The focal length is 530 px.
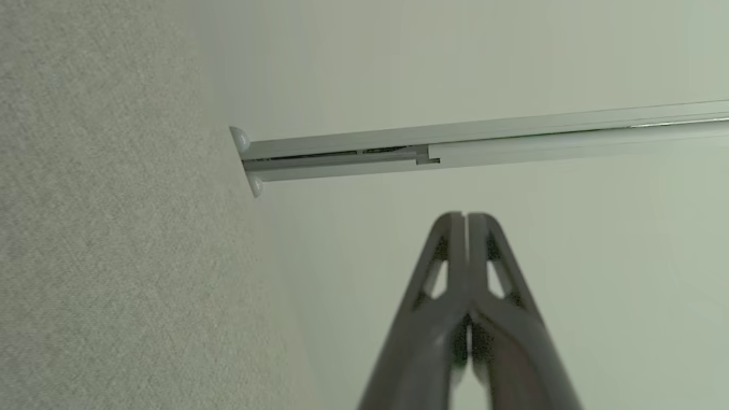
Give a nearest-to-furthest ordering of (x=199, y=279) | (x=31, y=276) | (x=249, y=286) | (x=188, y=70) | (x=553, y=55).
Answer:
(x=31, y=276) < (x=199, y=279) < (x=188, y=70) < (x=249, y=286) < (x=553, y=55)

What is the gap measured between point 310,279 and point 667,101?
622 mm

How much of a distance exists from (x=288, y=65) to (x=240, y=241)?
375mm

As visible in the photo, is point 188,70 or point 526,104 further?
point 526,104

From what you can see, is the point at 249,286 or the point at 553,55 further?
the point at 553,55

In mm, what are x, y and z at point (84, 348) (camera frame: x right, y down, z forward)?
(-109, 57, 235)

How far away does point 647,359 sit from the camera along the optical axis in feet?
3.092

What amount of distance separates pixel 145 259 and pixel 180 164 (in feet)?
0.228

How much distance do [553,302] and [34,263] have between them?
0.821 meters

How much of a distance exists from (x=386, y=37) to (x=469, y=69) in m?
0.115

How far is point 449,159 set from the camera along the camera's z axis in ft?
2.519

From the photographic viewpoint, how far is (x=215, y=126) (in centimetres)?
39.3

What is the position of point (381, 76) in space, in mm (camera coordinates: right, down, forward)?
(24, -171, 711)

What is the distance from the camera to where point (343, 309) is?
94.2cm

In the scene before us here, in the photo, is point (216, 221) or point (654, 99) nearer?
point (216, 221)

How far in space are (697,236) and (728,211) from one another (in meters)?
0.064

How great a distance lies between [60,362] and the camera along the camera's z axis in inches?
8.76

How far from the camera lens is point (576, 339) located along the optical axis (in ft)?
3.054

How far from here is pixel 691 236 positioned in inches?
31.01

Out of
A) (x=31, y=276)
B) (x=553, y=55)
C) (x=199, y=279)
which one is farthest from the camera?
(x=553, y=55)

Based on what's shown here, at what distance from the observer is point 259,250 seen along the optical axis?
452 millimetres

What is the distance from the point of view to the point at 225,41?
28.00 inches

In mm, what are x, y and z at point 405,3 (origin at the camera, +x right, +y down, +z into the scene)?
(52, -251, 656)
